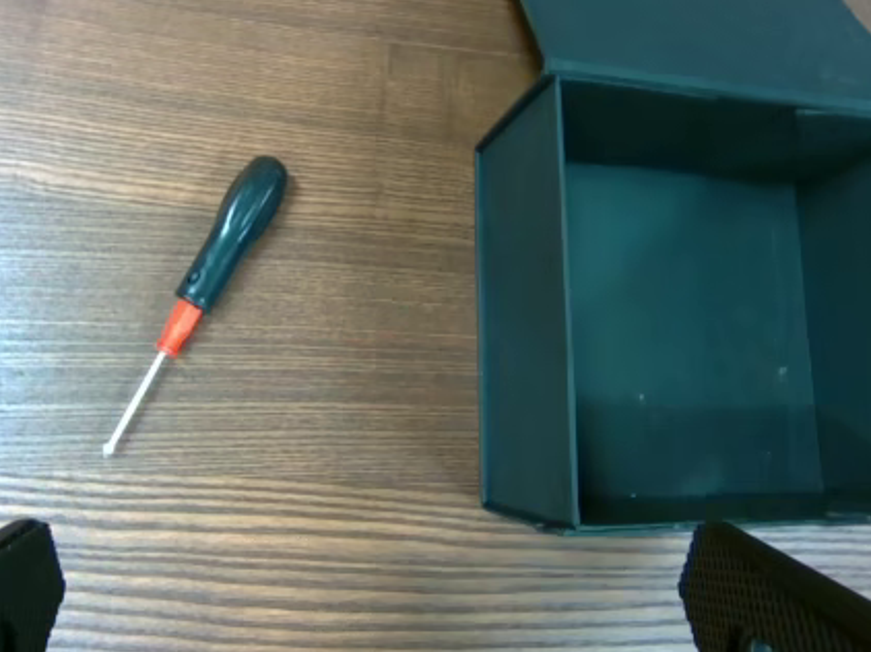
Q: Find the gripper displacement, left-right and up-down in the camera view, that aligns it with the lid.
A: 16.1 centimetres right, 6.0 centimetres up
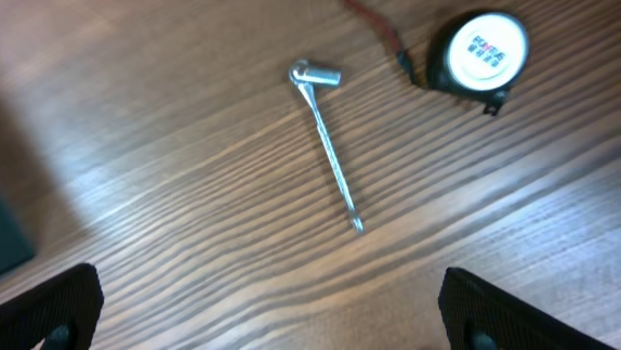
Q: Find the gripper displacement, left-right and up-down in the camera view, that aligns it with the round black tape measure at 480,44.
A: 12.7 centimetres right, 4.3 centimetres up
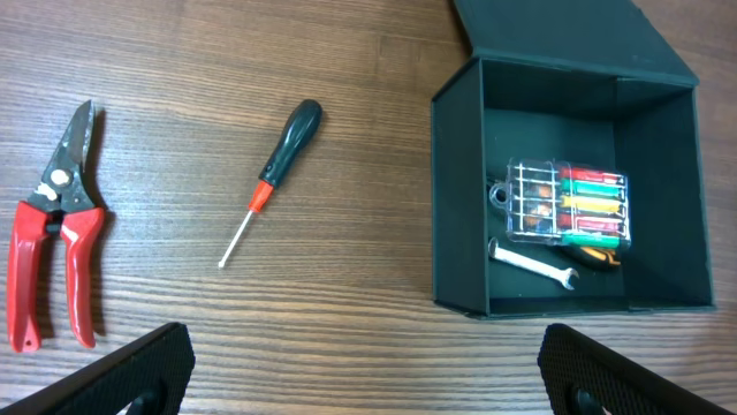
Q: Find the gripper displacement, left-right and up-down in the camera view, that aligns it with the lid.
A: 17.8 centimetres right, 6.6 centimetres up
